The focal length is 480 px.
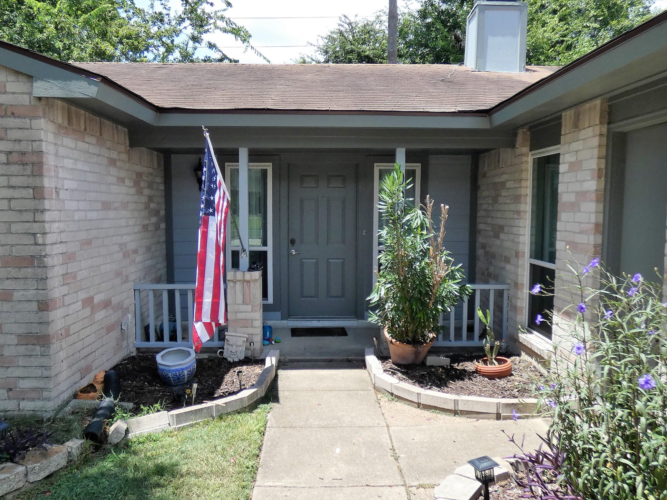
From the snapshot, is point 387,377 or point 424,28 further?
point 424,28

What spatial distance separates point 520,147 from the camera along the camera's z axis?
18.6 ft

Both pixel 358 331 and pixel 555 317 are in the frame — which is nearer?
pixel 555 317

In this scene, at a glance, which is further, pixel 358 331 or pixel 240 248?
pixel 358 331

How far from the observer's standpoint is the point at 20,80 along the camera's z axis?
12.4 feet

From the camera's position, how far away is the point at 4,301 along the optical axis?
12.7ft

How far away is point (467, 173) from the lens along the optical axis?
7.12 meters

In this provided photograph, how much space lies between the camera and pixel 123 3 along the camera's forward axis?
1720 cm

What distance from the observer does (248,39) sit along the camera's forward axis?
63.3 ft

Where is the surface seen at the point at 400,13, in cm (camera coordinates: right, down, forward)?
(278, -992, 2046)

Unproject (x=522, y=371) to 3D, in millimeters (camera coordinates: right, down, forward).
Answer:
(1896, 1218, 4863)

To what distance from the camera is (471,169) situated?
7.09m

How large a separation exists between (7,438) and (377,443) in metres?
2.61

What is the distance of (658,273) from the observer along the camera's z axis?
3.28 metres

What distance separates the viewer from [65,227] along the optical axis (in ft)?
13.6

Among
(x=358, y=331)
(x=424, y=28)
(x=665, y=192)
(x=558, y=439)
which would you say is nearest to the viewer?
(x=558, y=439)

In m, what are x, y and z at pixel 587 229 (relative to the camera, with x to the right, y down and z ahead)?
(2.22, -0.18, 4.27)

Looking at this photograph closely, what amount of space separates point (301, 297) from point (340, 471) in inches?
149

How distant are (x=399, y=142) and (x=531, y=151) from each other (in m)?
1.49

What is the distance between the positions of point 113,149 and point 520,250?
468 centimetres

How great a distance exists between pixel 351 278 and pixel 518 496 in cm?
446

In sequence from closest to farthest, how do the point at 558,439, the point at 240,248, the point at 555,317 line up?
the point at 558,439 → the point at 555,317 → the point at 240,248

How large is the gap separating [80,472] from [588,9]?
21.9 metres
